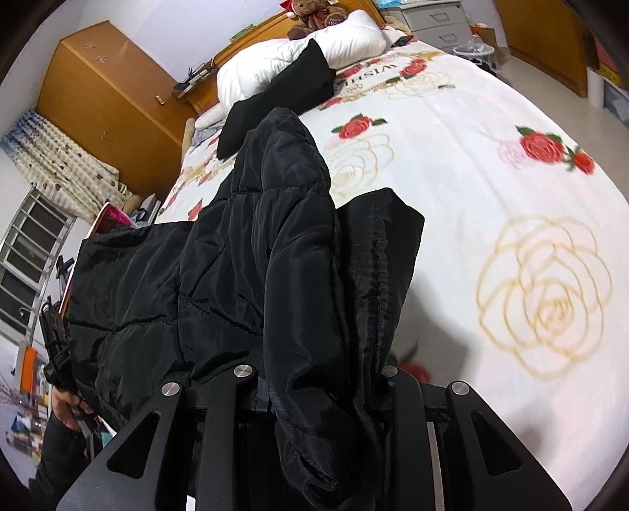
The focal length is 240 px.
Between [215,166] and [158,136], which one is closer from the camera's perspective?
[215,166]

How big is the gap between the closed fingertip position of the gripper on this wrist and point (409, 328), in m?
0.143

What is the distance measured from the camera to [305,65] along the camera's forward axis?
60.5cm

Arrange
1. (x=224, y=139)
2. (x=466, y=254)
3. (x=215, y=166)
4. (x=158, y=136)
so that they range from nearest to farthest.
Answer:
(x=466, y=254)
(x=224, y=139)
(x=215, y=166)
(x=158, y=136)

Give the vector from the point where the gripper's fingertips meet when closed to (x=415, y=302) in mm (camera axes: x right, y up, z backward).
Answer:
(108, -4, -111)

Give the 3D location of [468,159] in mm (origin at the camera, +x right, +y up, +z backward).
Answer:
(237, 159, -289)

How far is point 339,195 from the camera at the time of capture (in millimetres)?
398

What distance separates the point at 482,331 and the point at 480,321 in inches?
0.41

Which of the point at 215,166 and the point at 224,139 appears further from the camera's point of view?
the point at 215,166

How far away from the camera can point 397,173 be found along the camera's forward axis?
35.3 centimetres

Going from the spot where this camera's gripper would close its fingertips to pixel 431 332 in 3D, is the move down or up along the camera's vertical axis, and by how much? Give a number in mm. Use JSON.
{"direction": "down", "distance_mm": 31}

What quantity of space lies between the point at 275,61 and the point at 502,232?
3.469 ft

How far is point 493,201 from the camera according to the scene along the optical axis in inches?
9.44

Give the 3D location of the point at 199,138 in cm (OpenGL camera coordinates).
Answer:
(-71.7, 79.2, -126.7)

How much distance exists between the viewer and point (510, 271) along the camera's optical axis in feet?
0.632

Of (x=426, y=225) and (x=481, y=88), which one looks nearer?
(x=426, y=225)

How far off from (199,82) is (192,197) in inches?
43.11

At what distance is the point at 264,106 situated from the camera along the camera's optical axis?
69.4 cm

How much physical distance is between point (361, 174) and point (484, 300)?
11.47 inches

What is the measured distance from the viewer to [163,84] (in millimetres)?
1126

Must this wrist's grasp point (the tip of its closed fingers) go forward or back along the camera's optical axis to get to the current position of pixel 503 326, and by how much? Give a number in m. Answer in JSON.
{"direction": "forward", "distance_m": 0.042}

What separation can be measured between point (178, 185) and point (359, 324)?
1.341m

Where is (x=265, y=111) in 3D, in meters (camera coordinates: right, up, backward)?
(-0.162, 0.522, -0.700)

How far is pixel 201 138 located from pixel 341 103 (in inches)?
42.36

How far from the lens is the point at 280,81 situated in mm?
646

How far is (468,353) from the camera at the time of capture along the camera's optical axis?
0.590 ft

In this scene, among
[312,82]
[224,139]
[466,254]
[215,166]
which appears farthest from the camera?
[215,166]
